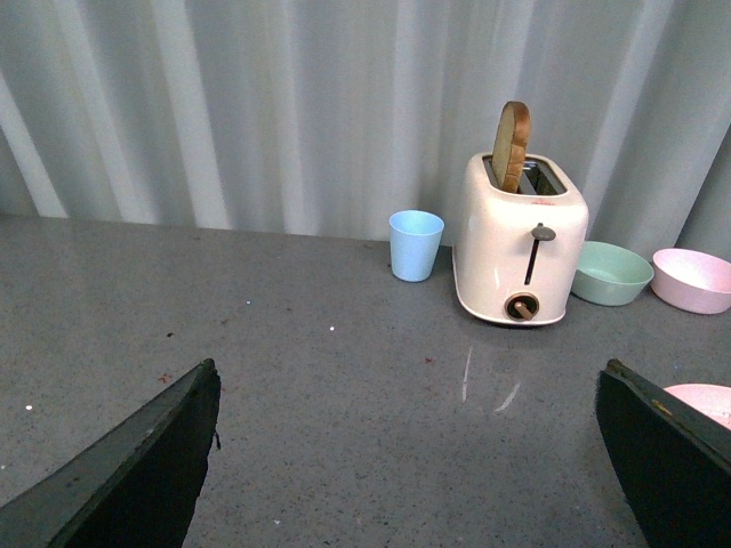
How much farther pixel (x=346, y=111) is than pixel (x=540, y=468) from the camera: 28.3 cm.
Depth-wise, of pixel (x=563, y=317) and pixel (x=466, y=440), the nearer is pixel (x=466, y=440).
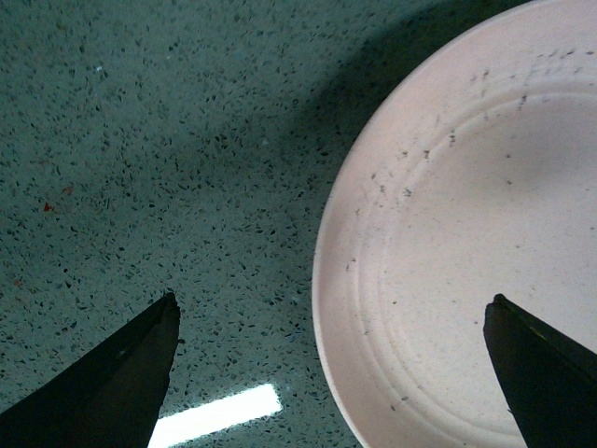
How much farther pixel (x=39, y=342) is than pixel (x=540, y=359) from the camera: 9.6 cm.
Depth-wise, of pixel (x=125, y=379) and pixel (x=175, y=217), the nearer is pixel (x=125, y=379).
